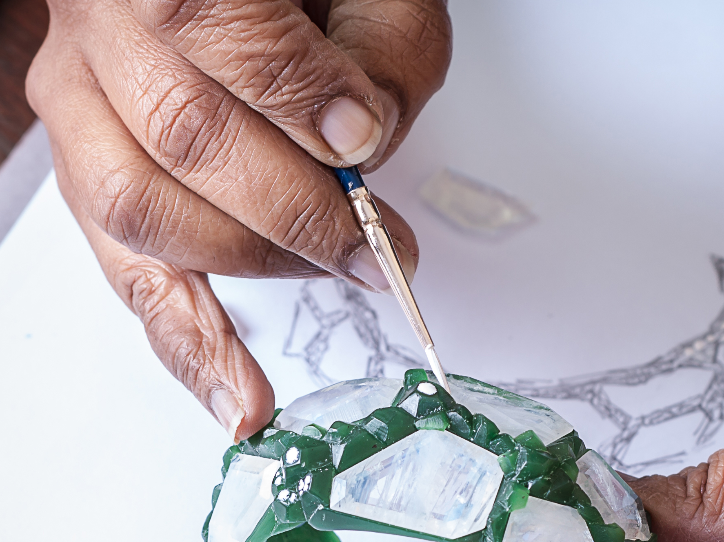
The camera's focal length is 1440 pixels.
Prompt: What is the distance between the camera and the wax jewellery model at x=425, y=497? Measure in cm.
Response: approximately 22.6 cm

Prompt: What is the distance between the camera and the faceted wax gemstone at x=423, y=486? Measure in cm.
Response: approximately 22.6 cm

Prompt: How far off is the faceted wax gemstone at x=423, y=486 from the wax jewellery model at x=425, y=497? Measure in cm.
Response: approximately 0.2 cm

Prompt: Measure the faceted wax gemstone at x=423, y=486 for me, longest side. Measure in cm.
Response: approximately 2.7 cm

